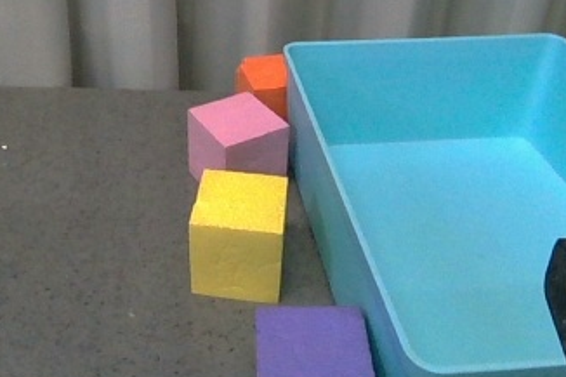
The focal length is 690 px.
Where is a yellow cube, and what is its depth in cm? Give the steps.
Location: (238, 214)
Edges: (231, 298), (241, 173)
Span in pixels = √((241 − 231)² + (298 − 173)²) = 125 px
Real span ≈ 8.2 cm
Distance = focal length × real span / span in pixels = 690 × 8.2 / 125 = 45.3 cm
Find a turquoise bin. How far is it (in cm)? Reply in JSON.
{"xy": [452, 155], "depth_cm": 59.6}
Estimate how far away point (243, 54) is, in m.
0.724
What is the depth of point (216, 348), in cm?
42.5
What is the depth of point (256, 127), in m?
0.525
